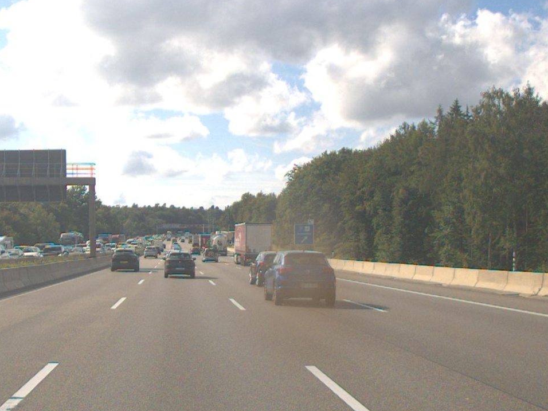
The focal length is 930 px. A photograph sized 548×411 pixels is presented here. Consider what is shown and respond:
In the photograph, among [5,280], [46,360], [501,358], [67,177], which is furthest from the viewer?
[67,177]

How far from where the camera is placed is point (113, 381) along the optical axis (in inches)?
426

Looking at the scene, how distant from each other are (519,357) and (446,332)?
4.28 m

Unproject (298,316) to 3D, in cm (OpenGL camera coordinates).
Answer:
(57, -250, -2186)

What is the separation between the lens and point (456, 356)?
46.1 feet

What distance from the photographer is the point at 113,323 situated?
19.0 metres

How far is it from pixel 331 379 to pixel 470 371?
6.78 feet

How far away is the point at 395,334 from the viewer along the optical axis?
17524 millimetres

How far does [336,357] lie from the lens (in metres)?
13.6

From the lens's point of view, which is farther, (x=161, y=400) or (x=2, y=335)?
(x=2, y=335)

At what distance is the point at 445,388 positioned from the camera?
10553 mm

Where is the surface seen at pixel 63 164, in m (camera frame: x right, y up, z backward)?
(-18.03, 3.35, -78.49)

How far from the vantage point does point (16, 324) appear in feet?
61.2

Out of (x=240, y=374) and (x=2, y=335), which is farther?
(x=2, y=335)

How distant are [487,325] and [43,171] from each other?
209 feet

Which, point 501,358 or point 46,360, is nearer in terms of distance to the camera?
point 46,360

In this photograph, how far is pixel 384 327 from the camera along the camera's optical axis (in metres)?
19.0

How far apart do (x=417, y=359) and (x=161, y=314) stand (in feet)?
32.8

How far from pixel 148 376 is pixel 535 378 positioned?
4900 mm

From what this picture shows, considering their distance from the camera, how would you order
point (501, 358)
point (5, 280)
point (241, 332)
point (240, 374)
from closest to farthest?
1. point (240, 374)
2. point (501, 358)
3. point (241, 332)
4. point (5, 280)

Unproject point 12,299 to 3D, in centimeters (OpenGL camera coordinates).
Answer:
(-798, -272, -2763)

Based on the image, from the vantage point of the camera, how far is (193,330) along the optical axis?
17951 millimetres

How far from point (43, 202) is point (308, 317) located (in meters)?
60.4
